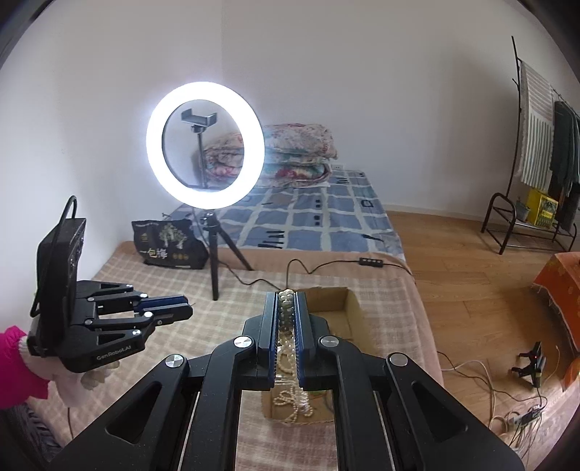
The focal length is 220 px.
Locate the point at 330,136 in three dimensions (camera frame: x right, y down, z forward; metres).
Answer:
(0.259, -0.600, 1.172)

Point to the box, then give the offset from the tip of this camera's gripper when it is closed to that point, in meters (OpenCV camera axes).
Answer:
[350, 308], offset (0.128, 0.098, 0.289)

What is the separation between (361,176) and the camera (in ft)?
4.428

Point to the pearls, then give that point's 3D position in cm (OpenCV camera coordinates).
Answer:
[287, 326], at (0.1, 4.3, 10.7)

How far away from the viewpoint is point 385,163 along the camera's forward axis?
1.434 m

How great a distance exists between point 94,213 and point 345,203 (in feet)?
3.364

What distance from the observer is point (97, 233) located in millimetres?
565

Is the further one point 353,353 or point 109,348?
point 109,348

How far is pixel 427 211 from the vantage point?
154.4 centimetres

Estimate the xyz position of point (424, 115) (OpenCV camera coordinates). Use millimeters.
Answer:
(977, -880, 1163)

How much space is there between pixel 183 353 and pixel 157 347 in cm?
6.6

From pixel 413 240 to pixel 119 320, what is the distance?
146.8 cm

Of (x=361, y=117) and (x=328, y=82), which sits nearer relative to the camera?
(x=328, y=82)

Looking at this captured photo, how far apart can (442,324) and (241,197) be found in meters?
0.906

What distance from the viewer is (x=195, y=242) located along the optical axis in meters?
0.559

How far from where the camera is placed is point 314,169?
3.640ft

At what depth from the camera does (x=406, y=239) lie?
126.7 centimetres

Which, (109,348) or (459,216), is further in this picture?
(459,216)

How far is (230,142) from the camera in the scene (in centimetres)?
106.1
